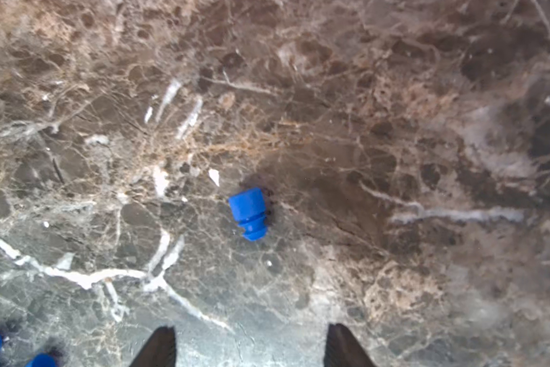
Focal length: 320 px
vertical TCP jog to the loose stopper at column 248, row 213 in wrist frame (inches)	up by 0.1
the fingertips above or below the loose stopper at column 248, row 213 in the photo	below
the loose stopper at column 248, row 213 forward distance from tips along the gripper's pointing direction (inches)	2.2
